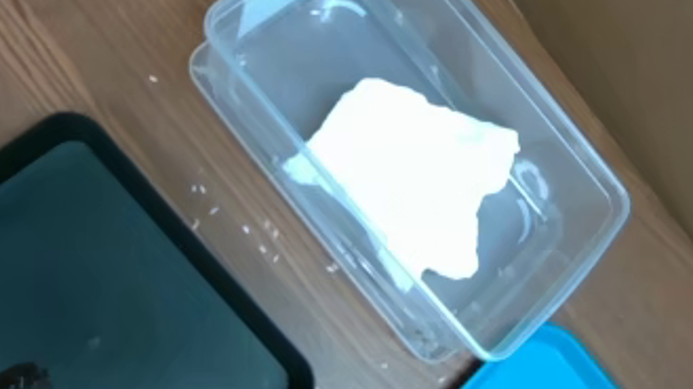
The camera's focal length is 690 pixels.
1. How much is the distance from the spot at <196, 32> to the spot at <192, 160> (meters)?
0.110
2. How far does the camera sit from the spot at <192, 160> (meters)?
0.542
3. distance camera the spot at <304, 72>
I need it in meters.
0.578
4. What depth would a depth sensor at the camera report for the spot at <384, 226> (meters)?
0.540
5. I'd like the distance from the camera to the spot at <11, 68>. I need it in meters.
0.516
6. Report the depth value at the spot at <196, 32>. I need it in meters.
0.566
